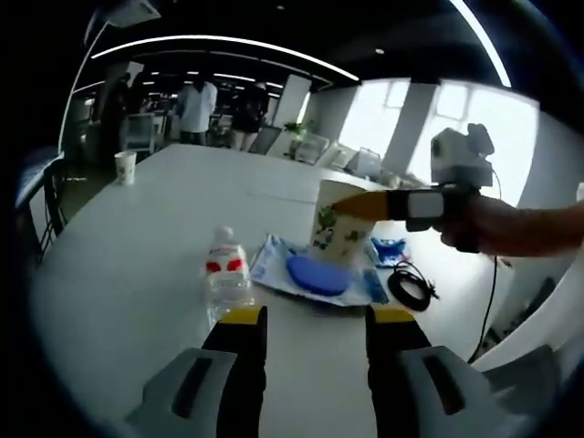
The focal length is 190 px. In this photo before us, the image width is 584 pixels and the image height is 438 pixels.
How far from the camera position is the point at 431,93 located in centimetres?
207.5

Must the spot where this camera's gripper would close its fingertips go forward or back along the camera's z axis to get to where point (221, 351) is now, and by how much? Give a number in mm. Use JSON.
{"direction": "back", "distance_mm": 63}

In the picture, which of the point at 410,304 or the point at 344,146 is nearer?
the point at 410,304

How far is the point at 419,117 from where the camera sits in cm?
236.4

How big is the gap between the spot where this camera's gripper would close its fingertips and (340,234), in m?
0.077

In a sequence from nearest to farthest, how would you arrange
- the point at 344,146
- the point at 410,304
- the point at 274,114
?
the point at 410,304
the point at 344,146
the point at 274,114

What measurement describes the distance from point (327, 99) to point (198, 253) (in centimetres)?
597.9

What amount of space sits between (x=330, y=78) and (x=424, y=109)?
314.9 centimetres

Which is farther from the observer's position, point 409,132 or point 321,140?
point 321,140

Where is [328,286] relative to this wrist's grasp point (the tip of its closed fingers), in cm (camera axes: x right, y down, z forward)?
(2.9, 4.0, 15.4)

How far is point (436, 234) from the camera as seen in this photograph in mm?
792

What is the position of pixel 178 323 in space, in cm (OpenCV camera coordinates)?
(-14.6, 10.8, 15.6)

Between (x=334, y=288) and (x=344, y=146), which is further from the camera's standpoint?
(x=344, y=146)

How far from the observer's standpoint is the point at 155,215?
0.291m

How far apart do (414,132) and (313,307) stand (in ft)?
10.389

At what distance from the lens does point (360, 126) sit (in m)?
3.685

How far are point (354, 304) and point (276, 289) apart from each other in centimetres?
11.3

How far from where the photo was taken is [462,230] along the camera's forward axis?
16.7 cm

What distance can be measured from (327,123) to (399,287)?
525.3 centimetres

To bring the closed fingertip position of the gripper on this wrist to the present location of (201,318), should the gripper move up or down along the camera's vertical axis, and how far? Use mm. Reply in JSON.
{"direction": "down", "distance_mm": 55}

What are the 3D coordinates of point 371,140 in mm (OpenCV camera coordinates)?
(1194, -1643, 3397)

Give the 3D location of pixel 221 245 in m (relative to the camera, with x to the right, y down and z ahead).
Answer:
(-0.111, 0.024, 0.221)

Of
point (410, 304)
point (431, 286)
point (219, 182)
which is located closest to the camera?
point (410, 304)

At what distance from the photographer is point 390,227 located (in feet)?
2.062

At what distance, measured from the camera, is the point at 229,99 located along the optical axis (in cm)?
259.6

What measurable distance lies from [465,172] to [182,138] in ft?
7.850

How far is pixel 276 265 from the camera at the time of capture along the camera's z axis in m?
0.292
